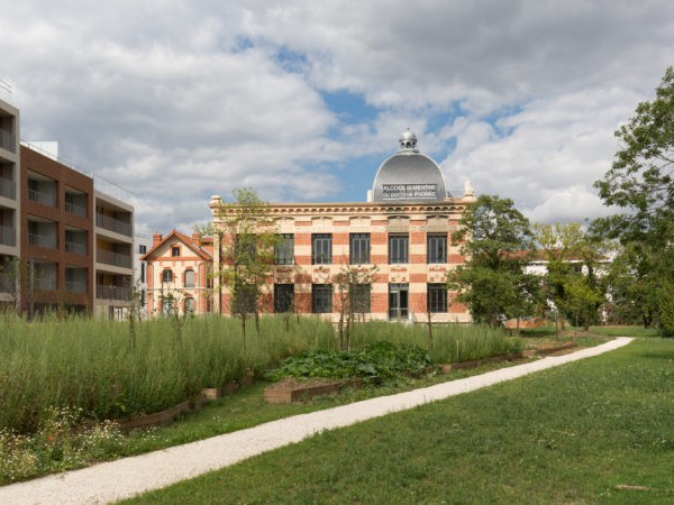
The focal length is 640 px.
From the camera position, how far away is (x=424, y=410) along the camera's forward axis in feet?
37.9

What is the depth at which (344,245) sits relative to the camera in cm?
5073

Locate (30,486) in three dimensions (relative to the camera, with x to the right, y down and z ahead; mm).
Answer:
(-3613, 2765, 7542)

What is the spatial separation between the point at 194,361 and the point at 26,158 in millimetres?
31104

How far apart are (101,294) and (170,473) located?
1794 inches

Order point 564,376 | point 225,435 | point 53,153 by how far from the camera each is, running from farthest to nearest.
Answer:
point 53,153, point 564,376, point 225,435

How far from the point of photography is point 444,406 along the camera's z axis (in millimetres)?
11877

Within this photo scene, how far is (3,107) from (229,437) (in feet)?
110

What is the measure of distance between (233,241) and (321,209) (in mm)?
7451

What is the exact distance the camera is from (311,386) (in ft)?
46.4

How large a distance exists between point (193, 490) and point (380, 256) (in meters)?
43.8

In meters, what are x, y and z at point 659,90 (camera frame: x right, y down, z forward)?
(12.31, -6.19, 24.65)

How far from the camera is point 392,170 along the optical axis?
53.6m

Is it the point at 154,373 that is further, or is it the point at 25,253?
the point at 25,253

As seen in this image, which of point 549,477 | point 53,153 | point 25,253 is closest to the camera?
point 549,477

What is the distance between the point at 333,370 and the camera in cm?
1567

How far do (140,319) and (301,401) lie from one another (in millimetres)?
6182

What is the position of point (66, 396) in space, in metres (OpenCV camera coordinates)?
(-4.27, 2.28, 10.10)

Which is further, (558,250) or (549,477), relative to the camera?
(558,250)

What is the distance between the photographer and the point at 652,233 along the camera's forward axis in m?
24.7

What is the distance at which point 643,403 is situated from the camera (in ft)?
39.3

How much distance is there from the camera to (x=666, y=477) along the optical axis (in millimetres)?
7312

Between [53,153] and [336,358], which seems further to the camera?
[53,153]
